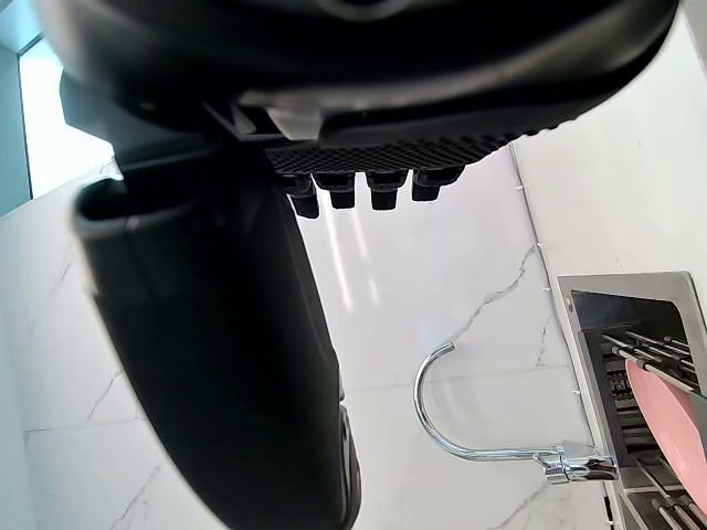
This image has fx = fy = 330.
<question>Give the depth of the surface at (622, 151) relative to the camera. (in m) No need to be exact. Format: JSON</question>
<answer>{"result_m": 0.30}</answer>
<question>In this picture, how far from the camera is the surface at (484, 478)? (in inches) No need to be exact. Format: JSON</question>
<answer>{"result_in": 26}</answer>
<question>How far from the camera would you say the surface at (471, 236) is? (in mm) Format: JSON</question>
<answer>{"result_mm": 701}</answer>
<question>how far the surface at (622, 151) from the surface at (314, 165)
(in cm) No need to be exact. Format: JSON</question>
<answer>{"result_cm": 34}</answer>
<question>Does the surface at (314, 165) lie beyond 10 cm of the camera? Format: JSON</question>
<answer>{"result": false}</answer>
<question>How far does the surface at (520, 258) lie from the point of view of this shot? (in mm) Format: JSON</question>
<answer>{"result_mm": 667}</answer>
